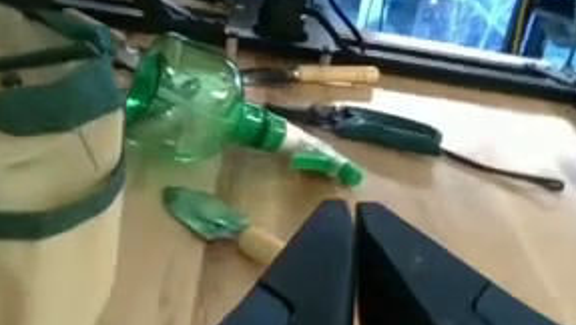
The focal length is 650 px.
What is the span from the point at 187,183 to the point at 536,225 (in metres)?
0.27

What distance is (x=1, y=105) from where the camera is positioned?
0.680 feet

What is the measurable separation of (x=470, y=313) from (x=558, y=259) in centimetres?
43.4

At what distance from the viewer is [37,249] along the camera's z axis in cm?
22.7

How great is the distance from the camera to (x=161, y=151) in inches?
18.94

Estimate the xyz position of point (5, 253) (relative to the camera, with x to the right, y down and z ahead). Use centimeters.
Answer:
(-9.5, 3.0, 22.3)

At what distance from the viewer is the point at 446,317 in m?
0.07

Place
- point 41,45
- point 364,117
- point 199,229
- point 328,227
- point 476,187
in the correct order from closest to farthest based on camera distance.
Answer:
1. point 328,227
2. point 41,45
3. point 199,229
4. point 476,187
5. point 364,117

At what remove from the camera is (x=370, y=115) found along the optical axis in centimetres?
60.4

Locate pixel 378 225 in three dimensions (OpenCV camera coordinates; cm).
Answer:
(1.3, 0.9, 9.4)

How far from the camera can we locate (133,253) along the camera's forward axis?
1.263 feet

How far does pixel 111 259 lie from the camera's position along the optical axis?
0.902 ft

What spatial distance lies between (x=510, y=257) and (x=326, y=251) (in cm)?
40.2

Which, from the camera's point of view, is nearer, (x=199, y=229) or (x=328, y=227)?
(x=328, y=227)

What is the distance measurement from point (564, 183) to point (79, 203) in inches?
18.48

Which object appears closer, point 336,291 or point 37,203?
point 336,291

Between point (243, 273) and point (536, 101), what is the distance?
0.52 metres

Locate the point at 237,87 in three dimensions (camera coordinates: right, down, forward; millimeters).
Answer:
(-36, -56, 477)

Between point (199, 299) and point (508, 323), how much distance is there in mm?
309

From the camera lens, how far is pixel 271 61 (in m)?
0.72

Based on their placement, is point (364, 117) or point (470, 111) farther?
point (470, 111)

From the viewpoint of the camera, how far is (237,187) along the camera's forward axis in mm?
473

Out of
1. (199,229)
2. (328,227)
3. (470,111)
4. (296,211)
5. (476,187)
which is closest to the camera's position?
(328,227)
